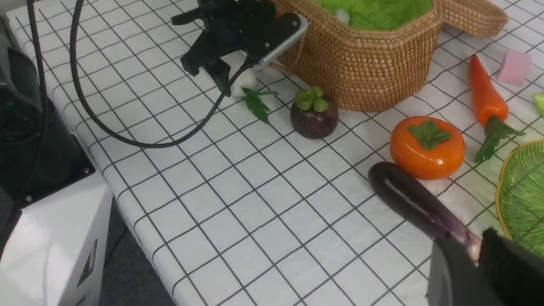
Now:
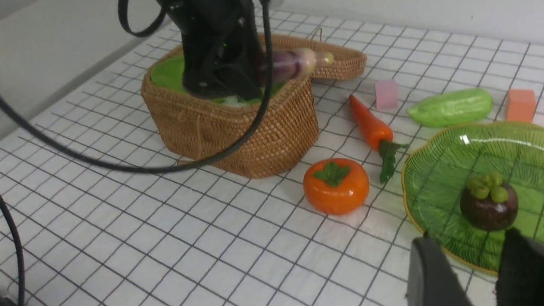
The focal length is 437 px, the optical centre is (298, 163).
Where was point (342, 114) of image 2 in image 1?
[456, 72]
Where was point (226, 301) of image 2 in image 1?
[276, 217]
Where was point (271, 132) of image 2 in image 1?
[379, 67]
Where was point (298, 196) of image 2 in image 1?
[379, 142]
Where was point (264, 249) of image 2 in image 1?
[328, 182]
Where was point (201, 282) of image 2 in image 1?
[258, 189]
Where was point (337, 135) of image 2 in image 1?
[443, 93]
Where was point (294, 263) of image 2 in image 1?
[355, 207]
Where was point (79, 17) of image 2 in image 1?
out of view
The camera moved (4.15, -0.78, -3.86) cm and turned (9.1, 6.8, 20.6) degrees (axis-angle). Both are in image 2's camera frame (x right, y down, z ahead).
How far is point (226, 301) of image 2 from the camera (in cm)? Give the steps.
Match in image 1: (276, 217)
Lens distortion: small
With the camera's turn undone = (276, 217) rotated by (-9.1, -6.8, -20.6) degrees = (257, 303)
Disparity in x = 257 - 226 = 31 px
Pixels from centre = 257 - 298 = -41 px
Depth = (focal length * move right - pixels from centre * move ahead) / disparity = (437 * 4.15 - (-41) * (-3.86)) / 31 = (1813.55 - 158.26) / 31 = 1655.29 / 31 = 53.4 cm
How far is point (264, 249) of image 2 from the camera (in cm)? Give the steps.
Match in image 1: (328, 182)
Lens distortion: small
With the camera's turn undone = (328, 182) rotated by (-9.1, -6.8, -20.6) degrees = (295, 248)
Disparity in x = 295 - 264 = 31 px
Pixels from centre = 295 - 298 = -3 px
Depth = (focal length * move right - pixels from centre * move ahead) / disparity = (437 * 4.15 - (-3) * (-3.86)) / 31 = (1813.55 - 11.58) / 31 = 1801.97 / 31 = 58.1 cm
